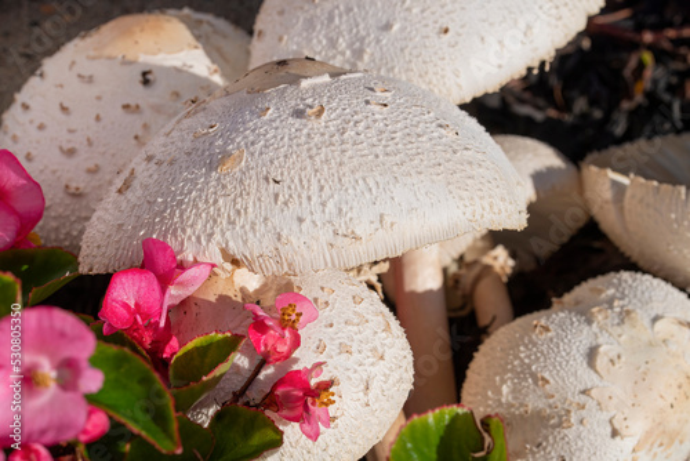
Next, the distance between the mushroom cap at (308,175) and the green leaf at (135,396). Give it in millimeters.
It comes to 81 millimeters.
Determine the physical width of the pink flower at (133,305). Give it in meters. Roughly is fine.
0.02 meters wide.
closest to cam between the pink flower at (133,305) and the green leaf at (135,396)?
The green leaf is the nearer one.
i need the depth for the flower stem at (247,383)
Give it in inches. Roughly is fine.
Maybe 11 inches.
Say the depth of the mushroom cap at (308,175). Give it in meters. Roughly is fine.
It's 0.28 meters away.
